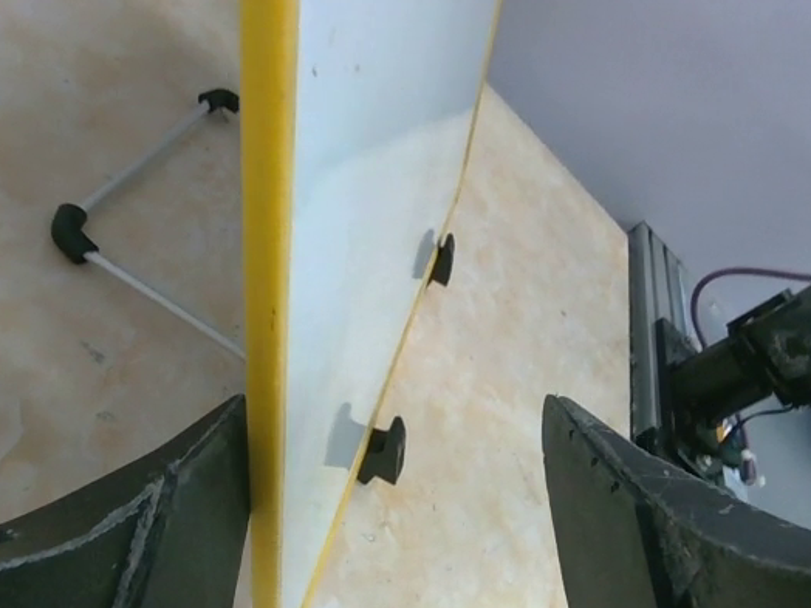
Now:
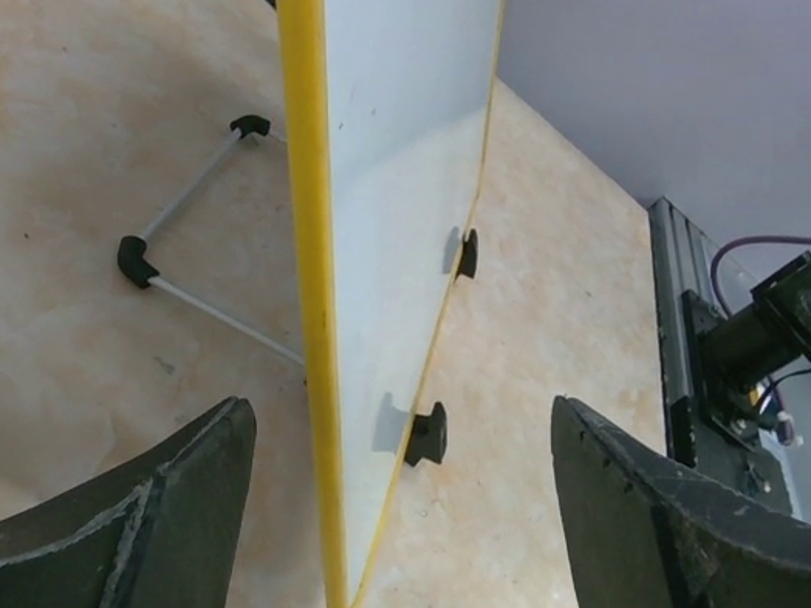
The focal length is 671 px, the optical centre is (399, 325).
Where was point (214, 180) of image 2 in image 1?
[174, 153]
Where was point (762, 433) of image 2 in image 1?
[726, 471]
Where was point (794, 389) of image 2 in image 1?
[760, 428]
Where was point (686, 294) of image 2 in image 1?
[660, 323]
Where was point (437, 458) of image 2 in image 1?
[391, 478]
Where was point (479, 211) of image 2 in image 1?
[457, 215]
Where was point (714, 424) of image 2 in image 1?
[679, 459]
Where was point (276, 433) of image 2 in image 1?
hidden
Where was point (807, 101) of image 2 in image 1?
[794, 139]
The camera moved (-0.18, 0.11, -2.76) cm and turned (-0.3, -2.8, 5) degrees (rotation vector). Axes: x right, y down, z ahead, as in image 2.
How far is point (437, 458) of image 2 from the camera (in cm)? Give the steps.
Match in image 1: (391, 478)
Lens distortion: small
Without the rotation = (391, 478) rotated by (0.3, 2.8, -5) degrees = (437, 473)
Parallax in y = 473 - 458 = 15 px
Pixels from centre = 473 - 325 = 148 px
Depth = (focal length * move down - pixels from centre * move ahead) / parallax = (671 * 0.11 - 148 * (-2.76)) / 15 = (73.81 - (-408.48)) / 15 = 482.29 / 15 = 32.2 cm
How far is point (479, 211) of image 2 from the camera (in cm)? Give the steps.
Match in image 1: (457, 215)
Lens distortion: small
Without the rotation = (457, 215) rotated by (0.3, 2.8, -5) degrees = (480, 205)
Parallax in y = 205 - 211 = -6 px, too small to triangulate
Depth by eye ~ 52.8 cm
